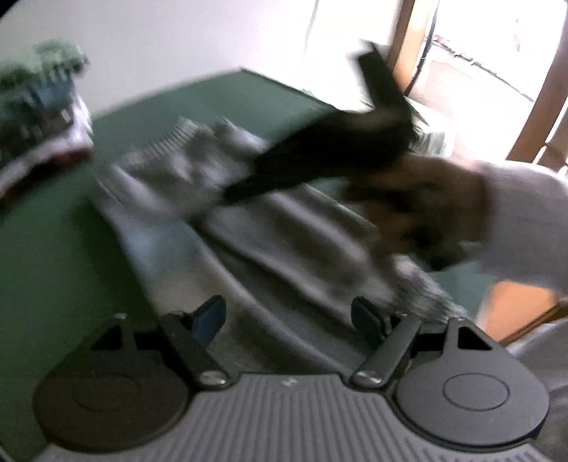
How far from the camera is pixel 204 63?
22.33 inches

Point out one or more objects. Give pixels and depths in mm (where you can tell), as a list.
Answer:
- window (479, 64)
- grey knitted sweater (256, 227): 271 mm
- green table (53, 231)
- orange box (515, 306)

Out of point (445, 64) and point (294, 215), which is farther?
point (445, 64)

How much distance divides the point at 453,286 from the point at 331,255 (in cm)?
16.0

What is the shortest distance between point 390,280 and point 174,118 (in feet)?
1.542

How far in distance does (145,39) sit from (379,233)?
0.644m

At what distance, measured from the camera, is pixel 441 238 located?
0.162m

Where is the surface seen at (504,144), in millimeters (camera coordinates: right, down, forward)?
(1781, -780, 1596)

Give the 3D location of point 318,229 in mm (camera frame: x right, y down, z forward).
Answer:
(25, -8, 271)

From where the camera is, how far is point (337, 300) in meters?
0.231

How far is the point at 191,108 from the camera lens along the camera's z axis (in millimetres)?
473

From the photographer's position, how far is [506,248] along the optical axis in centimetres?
15.9

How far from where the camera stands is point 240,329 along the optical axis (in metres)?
0.204

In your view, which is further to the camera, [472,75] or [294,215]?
[472,75]

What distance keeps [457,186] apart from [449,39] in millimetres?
2259

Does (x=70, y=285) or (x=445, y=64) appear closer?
(x=70, y=285)

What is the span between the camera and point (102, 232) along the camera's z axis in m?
0.255

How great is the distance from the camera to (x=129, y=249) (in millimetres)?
226
